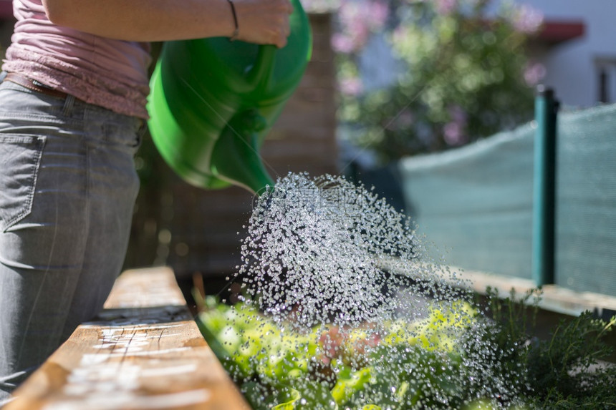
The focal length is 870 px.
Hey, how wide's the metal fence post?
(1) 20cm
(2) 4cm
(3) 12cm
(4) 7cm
4
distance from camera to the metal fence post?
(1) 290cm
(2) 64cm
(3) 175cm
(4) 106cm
1
